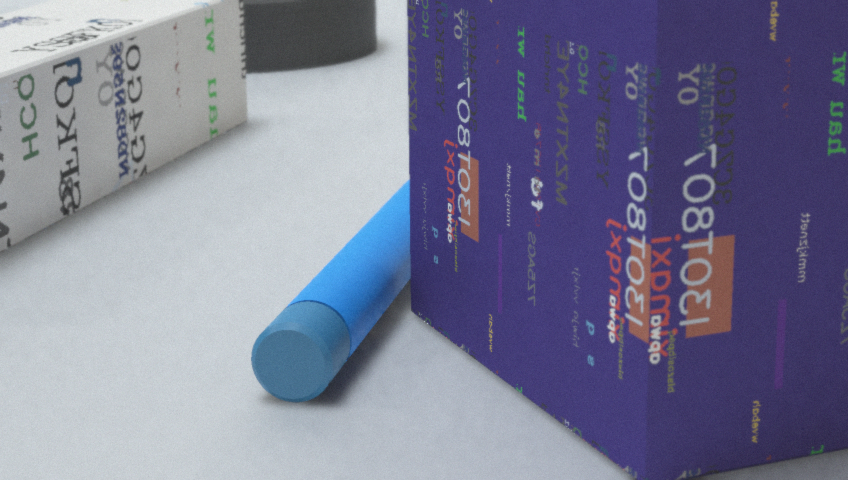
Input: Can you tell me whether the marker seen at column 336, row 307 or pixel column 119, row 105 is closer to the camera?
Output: That's the marker seen at column 336, row 307.
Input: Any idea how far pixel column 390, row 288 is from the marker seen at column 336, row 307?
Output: The distance is about 2.9 centimetres.
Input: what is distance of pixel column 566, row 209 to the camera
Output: That's 26.3 centimetres.
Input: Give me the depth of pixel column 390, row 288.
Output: About 32.1 centimetres.
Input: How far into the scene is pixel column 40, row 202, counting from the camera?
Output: Its depth is about 38.9 centimetres.
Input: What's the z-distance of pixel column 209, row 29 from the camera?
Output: About 47.7 centimetres from the camera.
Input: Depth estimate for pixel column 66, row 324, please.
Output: Roughly 32.7 centimetres.
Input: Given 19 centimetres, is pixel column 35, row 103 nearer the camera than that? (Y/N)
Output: N
